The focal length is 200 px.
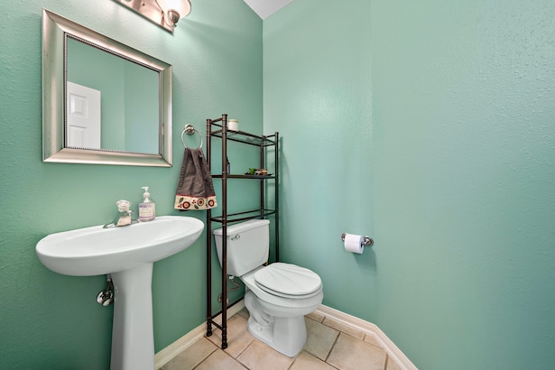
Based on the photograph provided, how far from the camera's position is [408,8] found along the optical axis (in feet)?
3.46

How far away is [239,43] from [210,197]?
128 cm

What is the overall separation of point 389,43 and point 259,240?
151 centimetres

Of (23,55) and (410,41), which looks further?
(410,41)

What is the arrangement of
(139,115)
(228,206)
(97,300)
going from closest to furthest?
1. (97,300)
2. (139,115)
3. (228,206)

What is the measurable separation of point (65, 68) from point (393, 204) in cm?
168

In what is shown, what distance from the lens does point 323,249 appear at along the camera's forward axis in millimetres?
1561

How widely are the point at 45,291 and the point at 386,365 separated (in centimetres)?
167

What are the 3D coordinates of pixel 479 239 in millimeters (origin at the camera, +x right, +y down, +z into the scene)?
(778, 210, 796)

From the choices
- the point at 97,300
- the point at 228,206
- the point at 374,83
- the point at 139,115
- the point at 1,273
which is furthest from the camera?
the point at 228,206

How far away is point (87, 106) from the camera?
2.86ft

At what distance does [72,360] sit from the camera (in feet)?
2.76

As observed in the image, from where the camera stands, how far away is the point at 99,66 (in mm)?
901

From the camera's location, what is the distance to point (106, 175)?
91cm

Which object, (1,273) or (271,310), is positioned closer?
(1,273)

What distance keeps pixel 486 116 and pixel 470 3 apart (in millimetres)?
468

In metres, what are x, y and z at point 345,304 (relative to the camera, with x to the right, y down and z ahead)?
(0.49, 0.87, 1.49)

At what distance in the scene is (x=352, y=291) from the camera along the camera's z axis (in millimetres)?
1450

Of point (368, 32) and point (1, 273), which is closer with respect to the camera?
point (1, 273)

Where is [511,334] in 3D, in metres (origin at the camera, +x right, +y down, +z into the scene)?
(0.81, 0.52, 0.72)

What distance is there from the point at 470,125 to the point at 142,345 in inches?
64.8

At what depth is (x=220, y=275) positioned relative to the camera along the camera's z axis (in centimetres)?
148

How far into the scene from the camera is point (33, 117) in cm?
74
